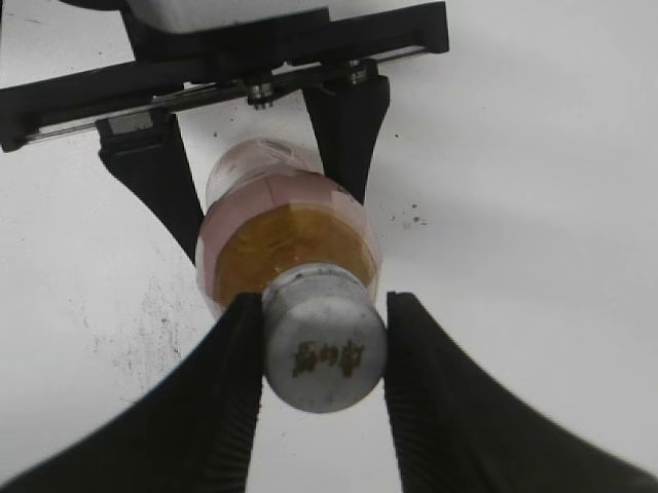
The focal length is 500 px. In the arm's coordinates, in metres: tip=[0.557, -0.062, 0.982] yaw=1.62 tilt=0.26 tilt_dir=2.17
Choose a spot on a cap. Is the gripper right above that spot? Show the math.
Cap: pixel (326, 352)
Going straight down, the gripper lands at: (326, 332)
Gap right in the picture ≈ -0.002 m
Gap up in the picture ≈ -0.001 m
Picture right, in the arm's axes = (cos(yaw), sin(yaw)) = (cos(1.62), sin(1.62)) = (-0.049, 0.999)
Picture up, in the arm's axes = (-sin(yaw), cos(yaw)) = (-0.999, -0.049)
Move = gap right × picture right + gap up × picture up = -0.002 × (-0.049, 0.999) + (-0.001) × (-0.999, -0.049) = (0.001, -0.002) m
Target = tip + move = (0.557, -0.062) + (0.001, -0.002) = (0.558, -0.064) m
Distance to move = √(0.001² + (-0.002)²) = 0.002 m
Lined up (within 0.02 m)? 0.002 < 0.02, so yes
